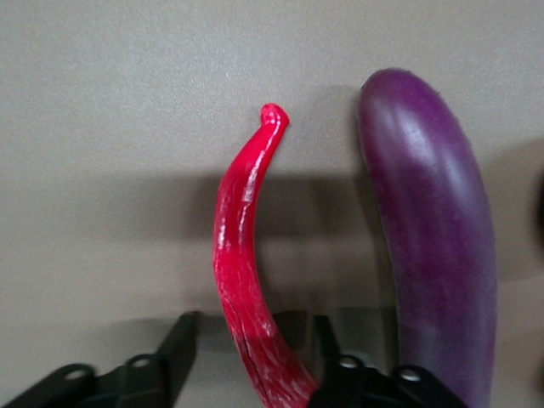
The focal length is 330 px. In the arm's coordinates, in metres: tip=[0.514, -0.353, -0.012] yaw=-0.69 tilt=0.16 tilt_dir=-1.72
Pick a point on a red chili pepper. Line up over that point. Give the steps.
Red chili pepper: at (284, 384)
Going straight down, the gripper lands at: (253, 332)
Gap right in the picture ≈ 0.012 m
Gap up in the picture ≈ -0.010 m
Picture right, in the arm's axes = (cos(yaw), sin(yaw)) = (cos(-0.69), sin(-0.69)) = (0.771, -0.637)
Picture up, in the arm's axes = (-sin(yaw), cos(yaw)) = (0.637, 0.771)
Move = gap right × picture right + gap up × picture up = 0.012 × (0.771, -0.637) + (-0.010) × (0.637, 0.771) = (0.003, -0.015) m
New position = tip + move = (0.514, -0.353) + (0.003, -0.015) = (0.517, -0.368) m
Length of the move = √(0.003² + (-0.015)²) = 0.015 m
Lined up before moving (within 0.02 m)? 0.015 < 0.02, so yes
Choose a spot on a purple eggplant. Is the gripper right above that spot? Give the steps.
Purple eggplant: at (420, 161)
Going straight down, the gripper lands at: (253, 332)
Gap right in the picture ≈ 0.059 m
Gap up in the picture ≈ 0.087 m
Picture right, in the arm's axes = (cos(yaw), sin(yaw)) = (cos(-0.69), sin(-0.69)) = (0.771, -0.637)
Picture up, in the arm's axes = (-sin(yaw), cos(yaw)) = (0.637, 0.771)
Move = gap right × picture right + gap up × picture up = 0.059 × (0.771, -0.637) + 0.087 × (0.637, 0.771) = (0.101, 0.029) m
New position = tip + move = (0.514, -0.353) + (0.101, 0.029) = (0.615, -0.324) m
Length of the move = √(0.101² + 0.029²) = 0.105 m
Lined up (within 0.02 m)? 0.105 ≥ 0.02, so no
